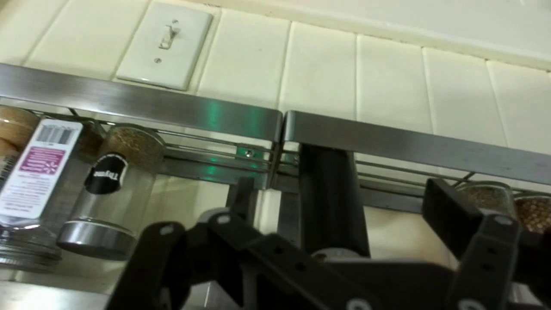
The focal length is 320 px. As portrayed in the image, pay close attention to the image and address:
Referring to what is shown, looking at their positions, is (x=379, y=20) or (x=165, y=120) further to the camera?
(x=379, y=20)

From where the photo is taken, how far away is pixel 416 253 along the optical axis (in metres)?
0.264

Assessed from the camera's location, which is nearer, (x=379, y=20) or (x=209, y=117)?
(x=209, y=117)

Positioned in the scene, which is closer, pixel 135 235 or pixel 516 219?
pixel 135 235

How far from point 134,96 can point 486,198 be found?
26.2cm

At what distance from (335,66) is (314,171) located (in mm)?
195

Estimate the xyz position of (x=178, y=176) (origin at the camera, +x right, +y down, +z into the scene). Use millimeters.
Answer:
(-84, 17, 268)

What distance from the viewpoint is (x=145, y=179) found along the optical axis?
226mm

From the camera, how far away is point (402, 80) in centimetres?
35.8

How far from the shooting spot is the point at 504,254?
90 mm

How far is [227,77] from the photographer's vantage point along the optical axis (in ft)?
1.078

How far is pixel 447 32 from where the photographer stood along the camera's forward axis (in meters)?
0.379

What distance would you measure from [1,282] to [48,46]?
10.35 inches

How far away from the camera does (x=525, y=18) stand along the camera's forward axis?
1.343 feet

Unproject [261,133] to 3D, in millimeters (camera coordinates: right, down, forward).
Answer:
(-11, -14, 202)

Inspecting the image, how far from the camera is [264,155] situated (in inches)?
11.12

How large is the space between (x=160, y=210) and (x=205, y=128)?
0.098m

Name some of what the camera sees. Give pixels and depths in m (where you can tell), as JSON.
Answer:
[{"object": "glass jar labelled Thyme", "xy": [114, 190]}, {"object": "light switch", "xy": [166, 40], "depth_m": 0.336}, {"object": "black cylinder", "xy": [332, 196], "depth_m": 0.185}, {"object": "wall", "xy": [392, 73], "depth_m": 0.361}]
